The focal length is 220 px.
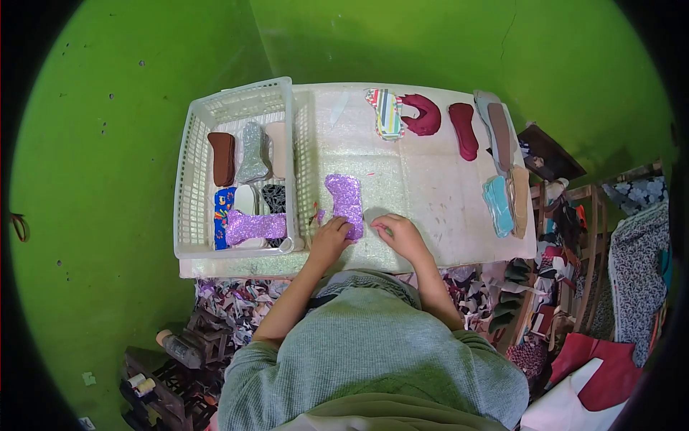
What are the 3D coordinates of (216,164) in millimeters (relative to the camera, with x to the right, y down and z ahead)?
(-370, -134, 522)

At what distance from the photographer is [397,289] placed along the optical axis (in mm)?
426

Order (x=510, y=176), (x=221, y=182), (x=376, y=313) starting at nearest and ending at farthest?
(x=376, y=313), (x=221, y=182), (x=510, y=176)

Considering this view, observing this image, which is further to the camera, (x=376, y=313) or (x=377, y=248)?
(x=377, y=248)

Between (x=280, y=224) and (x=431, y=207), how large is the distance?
1.323ft

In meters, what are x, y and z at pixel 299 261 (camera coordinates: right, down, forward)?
(-0.129, 0.124, 0.546)

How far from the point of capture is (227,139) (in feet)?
1.739

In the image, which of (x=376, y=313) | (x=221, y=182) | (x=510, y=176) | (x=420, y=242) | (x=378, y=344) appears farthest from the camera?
(x=510, y=176)

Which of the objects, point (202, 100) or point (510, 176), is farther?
point (510, 176)

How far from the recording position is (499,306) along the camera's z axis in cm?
97.9

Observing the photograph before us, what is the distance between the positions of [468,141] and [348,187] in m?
0.401

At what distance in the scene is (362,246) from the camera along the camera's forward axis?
0.555 m

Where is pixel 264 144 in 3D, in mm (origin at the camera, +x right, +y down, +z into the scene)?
(-244, -195, 574)

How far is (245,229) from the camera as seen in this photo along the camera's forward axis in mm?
508

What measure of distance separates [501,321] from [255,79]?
2006 millimetres

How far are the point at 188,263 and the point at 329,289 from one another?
1.451ft

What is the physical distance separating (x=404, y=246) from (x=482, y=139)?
512mm

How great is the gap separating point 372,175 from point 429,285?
327 millimetres

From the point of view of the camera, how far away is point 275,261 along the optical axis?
543mm

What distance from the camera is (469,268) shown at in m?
1.128

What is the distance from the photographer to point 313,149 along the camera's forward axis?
0.592 metres

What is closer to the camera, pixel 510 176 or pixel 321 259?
pixel 321 259

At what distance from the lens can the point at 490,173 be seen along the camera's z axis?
2.001ft
